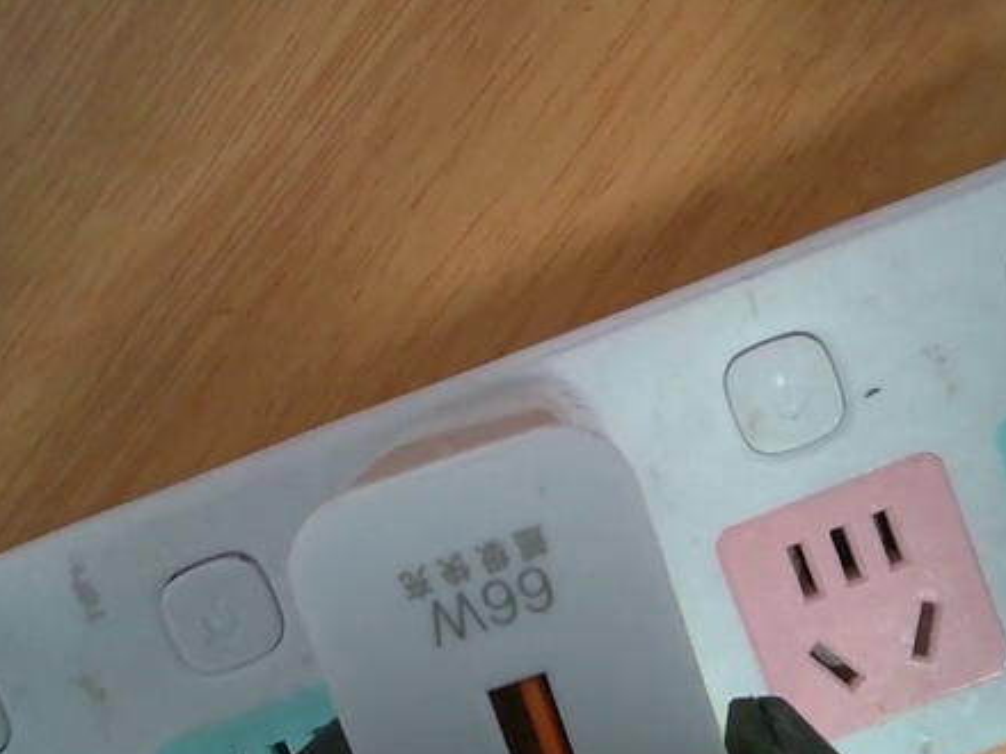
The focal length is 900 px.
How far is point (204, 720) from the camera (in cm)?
12.4
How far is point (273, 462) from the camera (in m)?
0.12
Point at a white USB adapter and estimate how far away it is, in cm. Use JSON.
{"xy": [481, 590], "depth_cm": 7.0}
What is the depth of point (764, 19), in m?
0.15
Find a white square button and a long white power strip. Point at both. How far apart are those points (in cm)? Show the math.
White square button: pixel (783, 384), depth ≈ 12.2 cm
Long white power strip: pixel (965, 453), depth ≈ 12.3 cm
Difference across the image ≈ 2.7 cm
Depth difference = 12.3 − 12.2 = 0.1 cm
Distance = √(difference across the image² + depth difference²) = √(2.7² + 0.1²) = 2.7 cm
